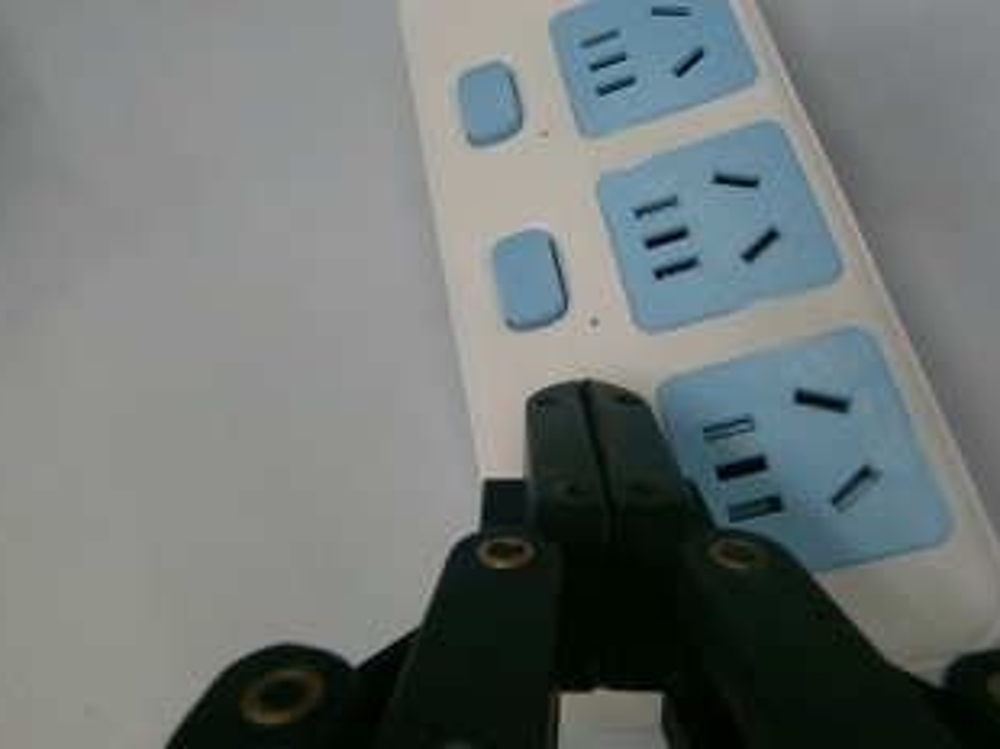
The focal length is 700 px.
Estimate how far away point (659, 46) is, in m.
0.135
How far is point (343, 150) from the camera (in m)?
0.188
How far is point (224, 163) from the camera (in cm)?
19.9
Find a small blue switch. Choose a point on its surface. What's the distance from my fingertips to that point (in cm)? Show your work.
Where the fingertips would meet: at (564, 428), depth ≈ 11.2 cm
Small blue switch: at (527, 279), depth ≈ 12.5 cm
Forward = object depth − fingertip depth = 12.5 − 11.2 = 1.3 cm
Right of the fingertips ≈ -0.5 cm
Down from the fingertips ≈ -2.6 cm
Total distance = √(forward² + right² + down²) = √(1.3² + (-0.5)² + (-2.6)²) = 2.9 cm
